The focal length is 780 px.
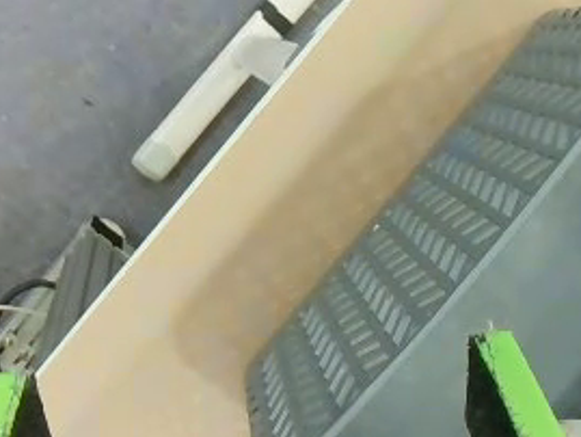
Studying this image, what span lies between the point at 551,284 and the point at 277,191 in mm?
175

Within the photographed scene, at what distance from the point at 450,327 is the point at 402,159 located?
4.07 inches

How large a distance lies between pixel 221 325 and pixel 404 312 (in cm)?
13.3

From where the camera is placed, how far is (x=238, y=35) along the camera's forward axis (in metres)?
1.222

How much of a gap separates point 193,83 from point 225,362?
0.869m

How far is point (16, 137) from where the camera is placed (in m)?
1.211

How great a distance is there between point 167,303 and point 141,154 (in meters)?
0.824

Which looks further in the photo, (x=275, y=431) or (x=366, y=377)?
(x=275, y=431)

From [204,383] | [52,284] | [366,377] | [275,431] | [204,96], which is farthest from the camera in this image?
[52,284]

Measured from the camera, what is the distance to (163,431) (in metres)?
0.432

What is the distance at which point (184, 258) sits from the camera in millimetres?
405

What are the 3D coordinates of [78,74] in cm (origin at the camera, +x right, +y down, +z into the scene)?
(-33.8, -22.6, 120.2)

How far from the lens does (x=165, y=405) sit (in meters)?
0.427

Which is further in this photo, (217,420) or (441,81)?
(217,420)

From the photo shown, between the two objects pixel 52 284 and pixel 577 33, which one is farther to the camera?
pixel 52 284

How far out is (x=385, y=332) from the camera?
32.1 cm

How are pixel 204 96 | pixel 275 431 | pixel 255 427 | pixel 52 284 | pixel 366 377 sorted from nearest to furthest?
1. pixel 366 377
2. pixel 275 431
3. pixel 255 427
4. pixel 204 96
5. pixel 52 284

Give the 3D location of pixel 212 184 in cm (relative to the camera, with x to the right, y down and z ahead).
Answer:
(-4.0, -1.7, 39.7)

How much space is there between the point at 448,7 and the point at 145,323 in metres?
0.231

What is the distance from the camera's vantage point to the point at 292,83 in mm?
390

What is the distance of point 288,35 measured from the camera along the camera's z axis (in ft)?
3.941

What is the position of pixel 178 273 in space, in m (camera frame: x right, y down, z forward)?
(-0.059, 0.029, 0.407)

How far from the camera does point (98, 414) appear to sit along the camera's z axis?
0.422 m
